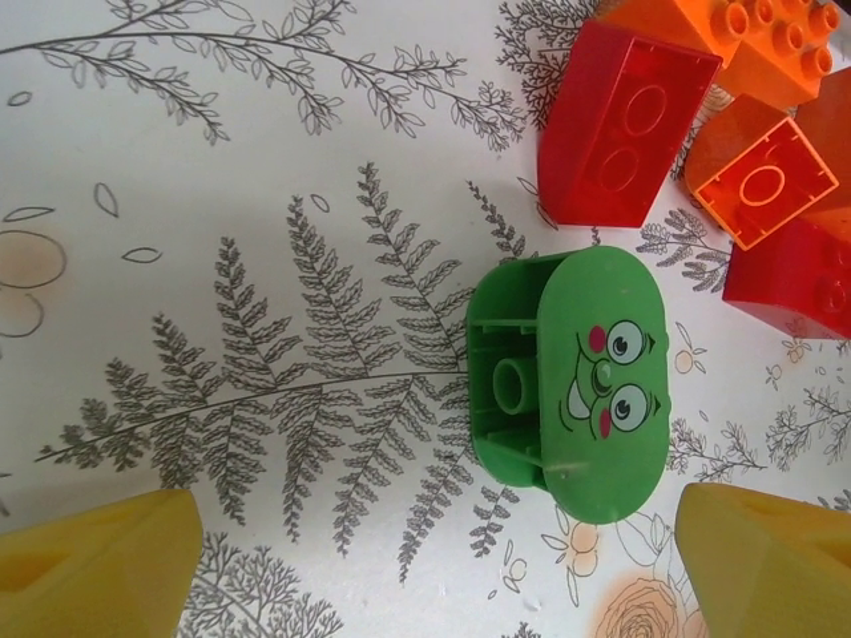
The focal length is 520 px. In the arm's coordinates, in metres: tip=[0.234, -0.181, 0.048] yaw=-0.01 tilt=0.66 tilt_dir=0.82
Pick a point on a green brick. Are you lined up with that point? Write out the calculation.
Green brick: pixel (572, 383)
Spot straight below the gripper: (370, 465)
Offset right in the image ≈ 0.034 m
Offset up in the image ≈ 0.020 m
Image right, in the arm's axes = (cos(yaw), sin(yaw)) = (cos(-0.01), sin(-0.01)) = (1.000, -0.010)
Image up, in the arm's axes = (-sin(yaw), cos(yaw)) = (0.010, 1.000)
Move = offset right × image right + offset up × image up = 0.034 × (1.000, -0.010) + 0.020 × (0.010, 1.000) = (0.034, 0.020) m
Goal = tip + move = (0.234, -0.181) + (0.034, 0.020) = (0.268, -0.161) m
Length of the move = √(0.034² + 0.020²) = 0.039 m
Lined up (within 0.02 m)? 0.039 ≥ 0.02, so no
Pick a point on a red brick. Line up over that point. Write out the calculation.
Red brick: pixel (618, 122)
Spot straight below the gripper: (370, 465)
Offset right in the image ≈ 0.058 m
Offset up in the image ≈ 0.085 m
Image right, in the arm's axes = (cos(yaw), sin(yaw)) = (cos(-0.01), sin(-0.01)) = (1.000, -0.010)
Image up, in the arm's axes = (-sin(yaw), cos(yaw)) = (0.010, 1.000)
Move = offset right × image right + offset up × image up = 0.058 × (1.000, -0.010) + 0.085 × (0.010, 1.000) = (0.059, 0.084) m
Goal = tip + move = (0.234, -0.181) + (0.059, 0.084) = (0.293, -0.097) m
Length of the move = √(0.059² + 0.084²) = 0.103 m
Lined up already (within 0.02 m)? 0.103 ≥ 0.02, so no
